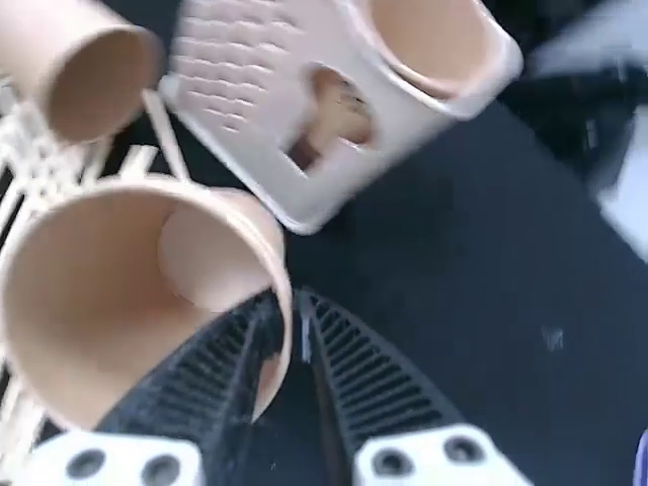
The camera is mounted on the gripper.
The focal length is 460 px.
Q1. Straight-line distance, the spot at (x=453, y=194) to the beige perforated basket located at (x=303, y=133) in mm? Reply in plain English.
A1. Taking depth into account, the spot at (x=453, y=194) and the beige perforated basket located at (x=303, y=133) are 181 mm apart.

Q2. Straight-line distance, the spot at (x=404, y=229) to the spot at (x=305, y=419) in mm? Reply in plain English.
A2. Taking depth into account, the spot at (x=404, y=229) and the spot at (x=305, y=419) are 159 mm apart.

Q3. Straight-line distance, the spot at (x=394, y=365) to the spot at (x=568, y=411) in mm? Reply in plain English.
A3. Taking depth into account, the spot at (x=394, y=365) and the spot at (x=568, y=411) are 339 mm apart.

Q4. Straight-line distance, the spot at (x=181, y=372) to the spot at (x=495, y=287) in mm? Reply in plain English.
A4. Taking depth into account, the spot at (x=181, y=372) and the spot at (x=495, y=287) are 327 mm apart.

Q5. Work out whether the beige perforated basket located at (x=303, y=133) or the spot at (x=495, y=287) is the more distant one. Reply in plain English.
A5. Of the beige perforated basket located at (x=303, y=133) and the spot at (x=495, y=287), the one farther from the camera is the spot at (x=495, y=287).

